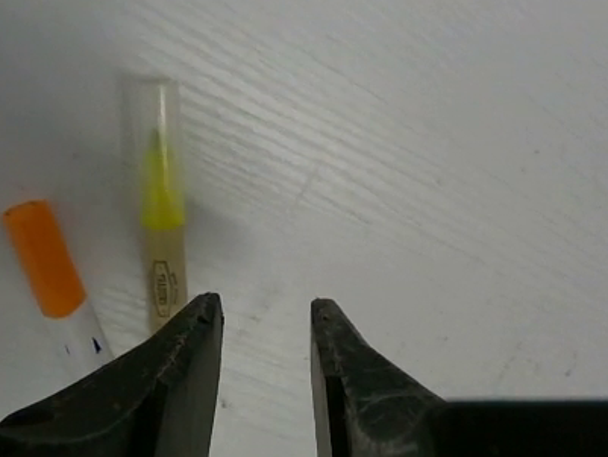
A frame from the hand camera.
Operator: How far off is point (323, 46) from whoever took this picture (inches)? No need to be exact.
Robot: Seen from the camera, point (323, 46) lies at a depth of 7 in.
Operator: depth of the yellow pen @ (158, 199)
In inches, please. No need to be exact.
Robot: From the lens, the yellow pen @ (158, 199) is about 6 in away.
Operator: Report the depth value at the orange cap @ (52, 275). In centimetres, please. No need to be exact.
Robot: The orange cap @ (52, 275) sits 16 cm from the camera.
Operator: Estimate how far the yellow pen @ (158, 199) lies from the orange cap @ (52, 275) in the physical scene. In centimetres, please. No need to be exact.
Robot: Between the orange cap @ (52, 275) and the yellow pen @ (158, 199), the distance is 3 cm.
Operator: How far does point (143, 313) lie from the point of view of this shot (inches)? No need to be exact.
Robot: Point (143, 313) is at a depth of 7 in.
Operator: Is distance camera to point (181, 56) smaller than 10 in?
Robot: yes
